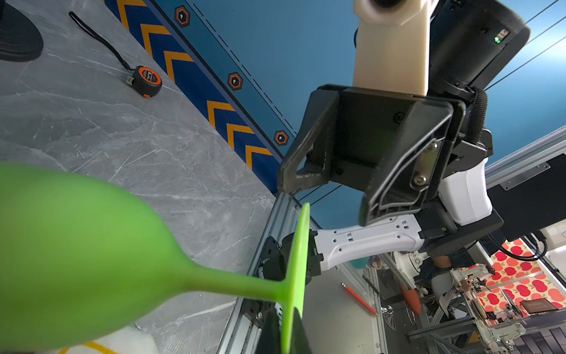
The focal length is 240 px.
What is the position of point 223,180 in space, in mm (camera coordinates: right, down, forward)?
(-147, 8, 600)

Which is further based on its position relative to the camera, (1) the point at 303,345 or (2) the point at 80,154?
(2) the point at 80,154

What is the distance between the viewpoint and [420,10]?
0.131 m

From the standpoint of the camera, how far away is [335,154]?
0.642 feet

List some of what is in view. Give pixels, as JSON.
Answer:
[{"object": "disc", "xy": [296, 263]}]

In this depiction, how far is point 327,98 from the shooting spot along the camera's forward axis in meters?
0.169

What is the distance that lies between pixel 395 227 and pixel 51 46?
0.685 meters

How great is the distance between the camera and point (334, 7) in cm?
56.7

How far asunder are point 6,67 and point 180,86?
39.0cm

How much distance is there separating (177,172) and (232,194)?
0.143m

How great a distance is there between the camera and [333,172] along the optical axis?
198 millimetres

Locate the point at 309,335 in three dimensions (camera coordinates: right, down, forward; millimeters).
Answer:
(60, 341, 552)

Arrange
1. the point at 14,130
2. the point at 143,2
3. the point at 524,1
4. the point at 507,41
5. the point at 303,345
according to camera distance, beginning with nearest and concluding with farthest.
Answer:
the point at 303,345 < the point at 507,41 < the point at 14,130 < the point at 524,1 < the point at 143,2

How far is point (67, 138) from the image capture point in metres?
0.374

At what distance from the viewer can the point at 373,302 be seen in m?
0.892

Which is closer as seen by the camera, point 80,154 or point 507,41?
point 507,41

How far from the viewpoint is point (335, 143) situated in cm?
19.1

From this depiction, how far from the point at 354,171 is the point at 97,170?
1.302ft
